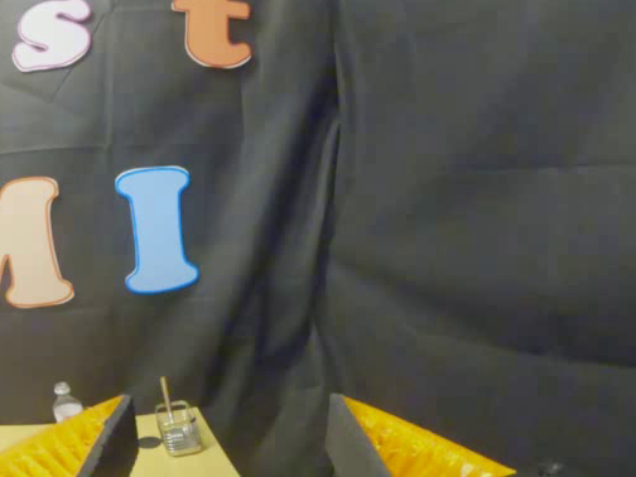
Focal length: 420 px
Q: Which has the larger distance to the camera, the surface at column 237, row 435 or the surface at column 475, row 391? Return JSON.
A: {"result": "surface at column 237, row 435"}
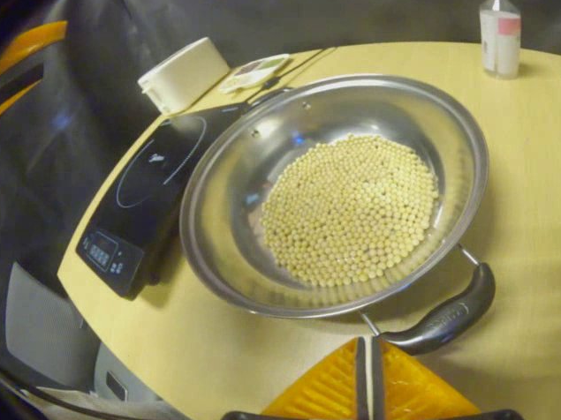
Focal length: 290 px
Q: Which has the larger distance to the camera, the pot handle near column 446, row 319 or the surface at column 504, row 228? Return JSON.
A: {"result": "surface at column 504, row 228"}
